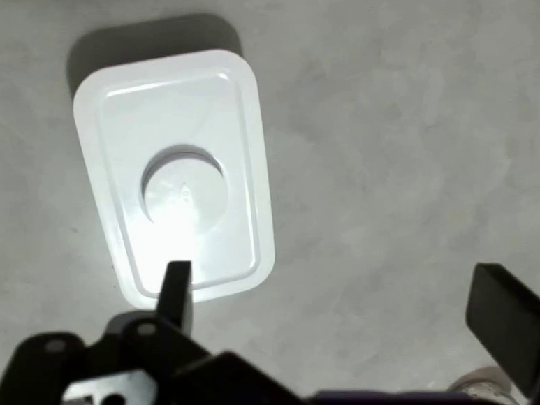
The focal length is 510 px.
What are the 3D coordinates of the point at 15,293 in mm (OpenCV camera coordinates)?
(-175, 63, 341)

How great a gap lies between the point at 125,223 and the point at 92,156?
0.050 metres

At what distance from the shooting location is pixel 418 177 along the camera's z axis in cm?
38.4

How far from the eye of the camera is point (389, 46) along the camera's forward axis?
13.36 inches

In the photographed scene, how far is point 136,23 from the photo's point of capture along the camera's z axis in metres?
0.293

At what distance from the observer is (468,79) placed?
36.5cm

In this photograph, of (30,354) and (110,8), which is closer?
(30,354)

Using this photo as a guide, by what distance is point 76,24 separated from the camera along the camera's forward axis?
284mm

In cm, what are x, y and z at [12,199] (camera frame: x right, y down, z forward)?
(-16.2, -0.2, 31.5)

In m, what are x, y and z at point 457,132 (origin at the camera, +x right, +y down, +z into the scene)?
(0.135, -0.050, 0.379)

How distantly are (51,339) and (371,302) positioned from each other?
34.6 cm

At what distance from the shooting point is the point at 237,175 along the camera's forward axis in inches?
12.19

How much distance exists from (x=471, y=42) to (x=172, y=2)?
7.82 inches

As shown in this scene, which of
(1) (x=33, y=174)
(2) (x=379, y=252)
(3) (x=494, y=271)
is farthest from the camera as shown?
(2) (x=379, y=252)

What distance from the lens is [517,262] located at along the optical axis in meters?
0.448

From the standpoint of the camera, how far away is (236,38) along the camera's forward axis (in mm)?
311

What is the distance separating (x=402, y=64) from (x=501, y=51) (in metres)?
0.074

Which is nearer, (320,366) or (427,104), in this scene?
(427,104)

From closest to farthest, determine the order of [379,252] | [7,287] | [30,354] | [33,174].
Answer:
1. [30,354]
2. [33,174]
3. [7,287]
4. [379,252]

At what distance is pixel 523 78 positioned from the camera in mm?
377

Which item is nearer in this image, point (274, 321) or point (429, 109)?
point (429, 109)

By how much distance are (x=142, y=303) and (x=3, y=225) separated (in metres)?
0.103

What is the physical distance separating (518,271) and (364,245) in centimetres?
15.5
